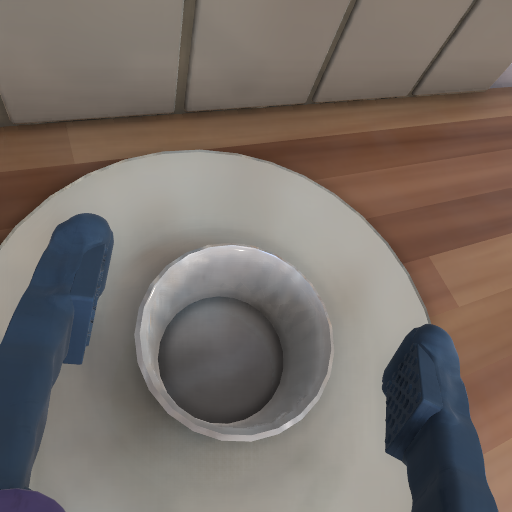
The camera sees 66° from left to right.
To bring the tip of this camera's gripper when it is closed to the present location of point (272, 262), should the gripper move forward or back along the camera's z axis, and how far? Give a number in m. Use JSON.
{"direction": "forward", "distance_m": 0.049}

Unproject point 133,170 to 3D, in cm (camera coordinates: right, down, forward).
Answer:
(-7.1, -5.0, 22.7)

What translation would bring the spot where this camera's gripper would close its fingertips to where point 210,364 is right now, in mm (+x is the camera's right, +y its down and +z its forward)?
(-23, 37, 59)

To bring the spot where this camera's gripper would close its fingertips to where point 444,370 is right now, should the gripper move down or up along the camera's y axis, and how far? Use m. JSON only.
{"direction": "down", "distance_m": 0.017}

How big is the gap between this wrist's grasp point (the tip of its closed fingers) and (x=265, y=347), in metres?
0.08

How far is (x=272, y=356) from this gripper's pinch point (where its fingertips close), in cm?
7.8

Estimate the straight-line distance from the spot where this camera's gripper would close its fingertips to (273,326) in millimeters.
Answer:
80

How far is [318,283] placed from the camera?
0.24 meters

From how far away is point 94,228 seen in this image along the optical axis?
4.47 inches

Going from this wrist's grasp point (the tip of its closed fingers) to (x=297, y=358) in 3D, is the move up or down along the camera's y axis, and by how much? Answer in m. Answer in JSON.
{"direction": "down", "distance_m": 0.033}

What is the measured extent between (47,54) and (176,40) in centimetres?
6.9

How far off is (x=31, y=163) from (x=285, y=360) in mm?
186

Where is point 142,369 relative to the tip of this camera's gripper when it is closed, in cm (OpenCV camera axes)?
(-4.3, 2.5, 1.1)

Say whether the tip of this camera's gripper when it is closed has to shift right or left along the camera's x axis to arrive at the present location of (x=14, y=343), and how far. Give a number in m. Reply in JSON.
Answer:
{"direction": "left", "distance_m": 0.048}

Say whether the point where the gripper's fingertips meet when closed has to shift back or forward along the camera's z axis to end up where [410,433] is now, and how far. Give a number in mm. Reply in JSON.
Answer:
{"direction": "back", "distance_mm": 30}

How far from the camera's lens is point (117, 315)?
0.20 m

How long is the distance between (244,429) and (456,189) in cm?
26.6

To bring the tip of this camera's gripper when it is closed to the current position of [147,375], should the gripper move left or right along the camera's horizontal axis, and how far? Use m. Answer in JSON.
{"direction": "left", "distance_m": 0.041}

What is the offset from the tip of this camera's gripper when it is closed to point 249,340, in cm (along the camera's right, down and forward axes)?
(-0.4, 2.7, 6.9)

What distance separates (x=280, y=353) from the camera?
205mm
